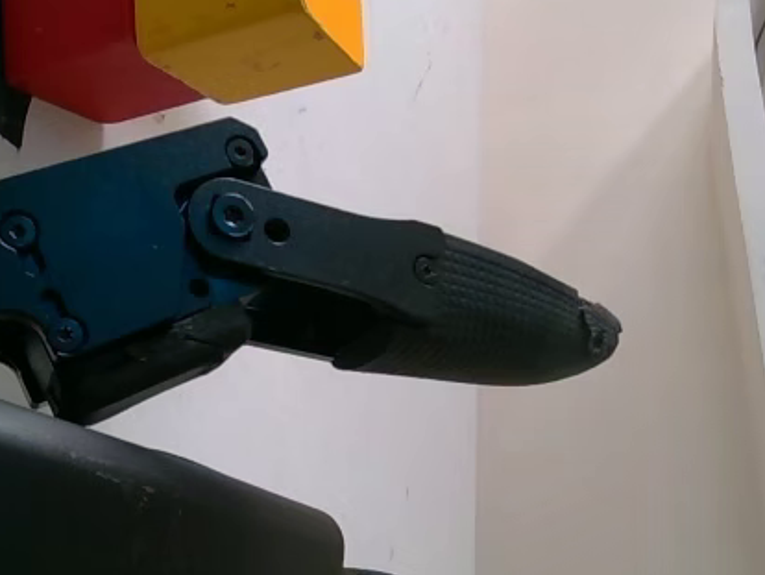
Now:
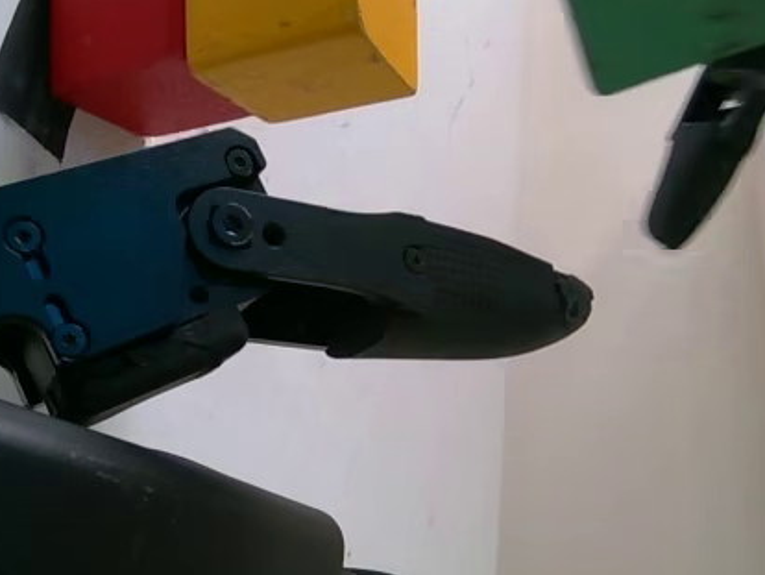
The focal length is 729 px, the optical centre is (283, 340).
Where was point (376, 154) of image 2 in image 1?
[336, 136]
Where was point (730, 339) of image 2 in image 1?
[690, 306]
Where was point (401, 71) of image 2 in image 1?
[346, 48]
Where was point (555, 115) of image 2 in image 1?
[515, 94]
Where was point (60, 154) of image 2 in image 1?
[18, 143]
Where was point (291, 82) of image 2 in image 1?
[240, 62]
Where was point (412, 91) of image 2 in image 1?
[359, 68]
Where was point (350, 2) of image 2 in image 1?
out of view
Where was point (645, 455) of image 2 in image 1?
[613, 422]
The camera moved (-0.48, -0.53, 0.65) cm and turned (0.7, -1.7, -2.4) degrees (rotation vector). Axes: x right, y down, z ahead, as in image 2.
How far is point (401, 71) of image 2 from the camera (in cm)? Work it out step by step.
Match in image 1: (346, 48)
Lens distortion: small
Without the rotation = (346, 48) rotated by (-0.7, 1.7, 2.4) degrees = (379, 61)
Shift in x = 379 - 401 = -22 px
Pixels from centre = 379 - 283 = 96 px
Depth = (focal length * move right - pixels from centre * move ahead) / shift = (729 * (-0.48) - 96 * 0.65) / (-22) = (-349.92 - 62.4) / (-22) = -412.32 / (-22) = 18.7 cm
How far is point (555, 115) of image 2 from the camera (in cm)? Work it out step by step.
Match in image 1: (515, 94)
Lens distortion: small
Without the rotation = (515, 94) rotated by (-0.7, 1.7, 2.4) degrees = (548, 112)
Shift in x = 548 - 555 = -7 px, too small to triangulate
Estimated depth: about 65.6 cm
